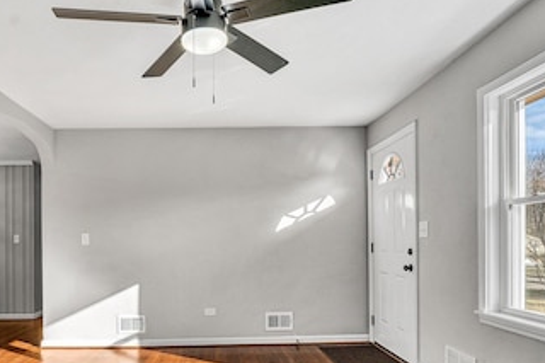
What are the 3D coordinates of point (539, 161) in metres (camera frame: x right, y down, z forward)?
(1.54, -0.08, 2.72)

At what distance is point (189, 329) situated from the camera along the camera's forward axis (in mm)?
4403

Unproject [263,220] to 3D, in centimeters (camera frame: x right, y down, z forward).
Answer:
(-14, 48, 472)

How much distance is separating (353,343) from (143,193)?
9.45ft

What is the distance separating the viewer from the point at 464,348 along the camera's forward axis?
9.98 ft

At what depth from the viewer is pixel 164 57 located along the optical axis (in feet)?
7.27

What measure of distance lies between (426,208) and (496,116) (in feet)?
3.16

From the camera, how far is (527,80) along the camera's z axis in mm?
2735

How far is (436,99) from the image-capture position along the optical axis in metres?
3.61

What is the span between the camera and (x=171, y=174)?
15.3 ft

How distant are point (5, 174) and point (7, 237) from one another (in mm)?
1025

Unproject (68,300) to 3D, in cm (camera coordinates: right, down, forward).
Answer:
(-228, 134, 428)

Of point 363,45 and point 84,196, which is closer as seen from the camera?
point 363,45

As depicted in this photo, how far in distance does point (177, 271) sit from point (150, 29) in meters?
2.71

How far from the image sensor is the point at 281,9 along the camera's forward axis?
1872 millimetres

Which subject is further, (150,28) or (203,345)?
(203,345)

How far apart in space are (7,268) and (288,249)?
4.77m

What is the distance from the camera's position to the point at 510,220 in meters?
2.82

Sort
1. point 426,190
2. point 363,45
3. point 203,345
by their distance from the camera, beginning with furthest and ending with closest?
1. point 203,345
2. point 426,190
3. point 363,45

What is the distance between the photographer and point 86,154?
15.0 feet

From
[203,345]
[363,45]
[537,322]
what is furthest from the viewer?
[203,345]

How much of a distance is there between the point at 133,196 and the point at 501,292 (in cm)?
355

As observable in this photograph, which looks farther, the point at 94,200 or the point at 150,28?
the point at 94,200
